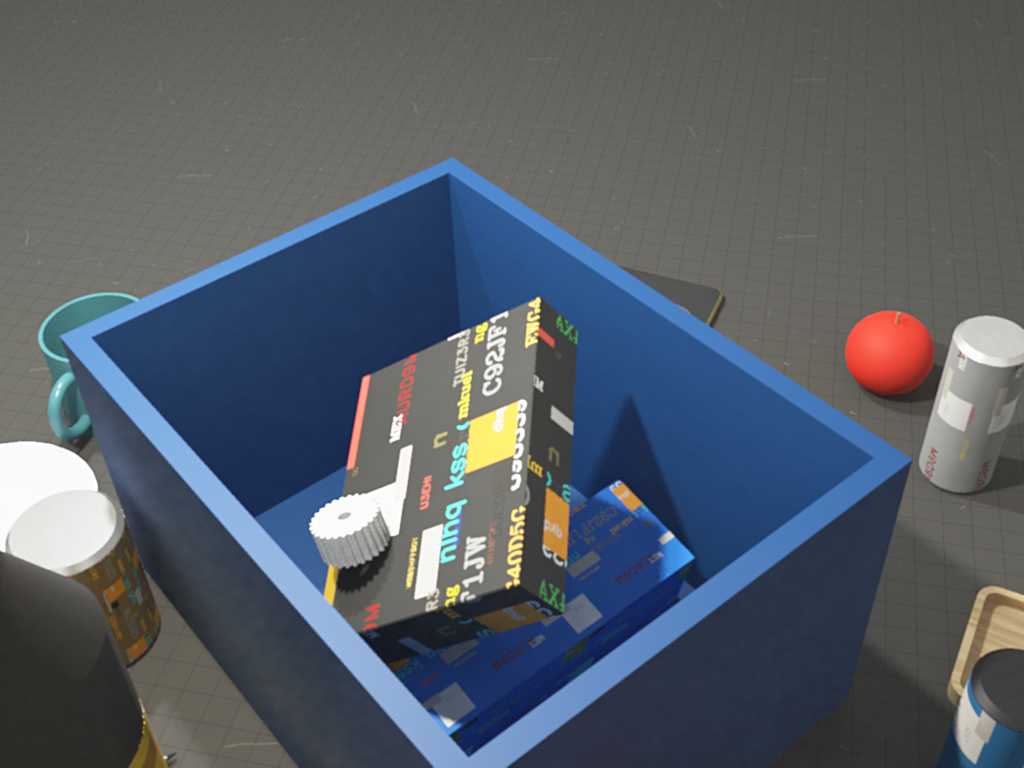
Given the box at [464, 486] and pixel [179, 578], return the one farther from the camera.
pixel [179, 578]
Identify the one closer to the camera: the gear at [350, 531] or the can at [974, 404].
the gear
Tell me the distance from the viewpoint to pixel [299, 690].
665 mm
